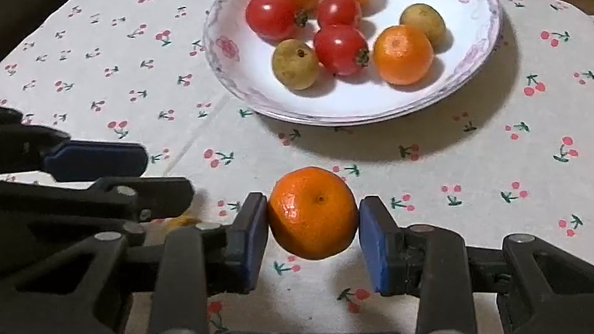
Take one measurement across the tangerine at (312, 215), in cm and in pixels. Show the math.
Physical size ≈ 3.0 cm
Edge pixels: (297, 169), (327, 257)
Size in the image = sqrt((327 - 297)^2 + (257 - 169)^2) = 93 px
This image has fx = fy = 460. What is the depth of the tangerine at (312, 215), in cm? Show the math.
Distance from the camera = focal length * physical size / size in the image = 460 * 3.0 / 93 = 14.8 cm
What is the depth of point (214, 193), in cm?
24.8
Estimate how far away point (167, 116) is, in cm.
29.1
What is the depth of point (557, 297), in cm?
6.2
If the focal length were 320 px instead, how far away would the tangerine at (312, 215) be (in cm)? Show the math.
Distance from the camera = focal length * physical size / size in the image = 320 * 3.0 / 93 = 10.3 cm
